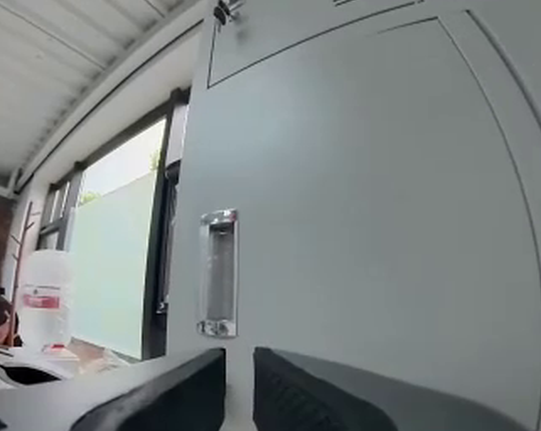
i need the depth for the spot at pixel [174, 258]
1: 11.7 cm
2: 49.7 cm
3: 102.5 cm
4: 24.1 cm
4: 24.1 cm
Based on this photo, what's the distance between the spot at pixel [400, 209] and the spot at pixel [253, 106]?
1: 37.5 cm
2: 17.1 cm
2: 17.1 cm
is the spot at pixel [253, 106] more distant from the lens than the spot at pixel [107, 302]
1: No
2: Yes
1: No
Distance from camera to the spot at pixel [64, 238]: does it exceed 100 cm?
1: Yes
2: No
1: Yes
